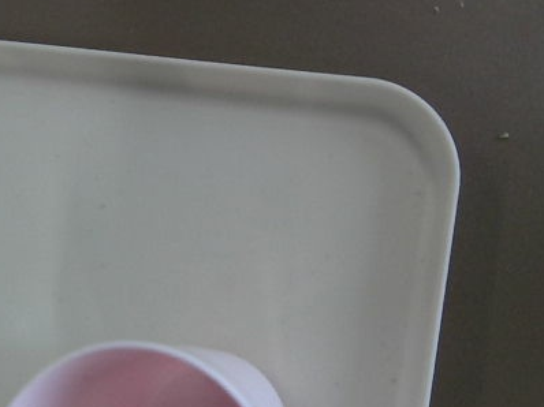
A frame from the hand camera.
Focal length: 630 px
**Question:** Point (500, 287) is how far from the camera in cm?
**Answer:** It's about 22.3 centimeters away.

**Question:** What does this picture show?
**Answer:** It shows a close view of an off-white tray on a dark surface, with part of a pink, round-rimmed container at the bottom.

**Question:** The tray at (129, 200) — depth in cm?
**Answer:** 24.6 centimeters, roughly.

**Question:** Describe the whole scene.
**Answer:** An off-white tray with a raised rim and a rounded corner lies on a dark brownish surface. A pale pink, round-rimmed container, likely a cup, is partly visible at the bottom of the view. A few small crumbs are scattered on the dark surface beyond the tray.

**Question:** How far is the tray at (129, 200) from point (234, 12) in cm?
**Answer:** Estimated: 8.6 centimeters.

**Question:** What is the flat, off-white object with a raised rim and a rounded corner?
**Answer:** A tray

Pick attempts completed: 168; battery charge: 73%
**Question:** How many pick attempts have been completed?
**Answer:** 168 pick attempts have been completed.

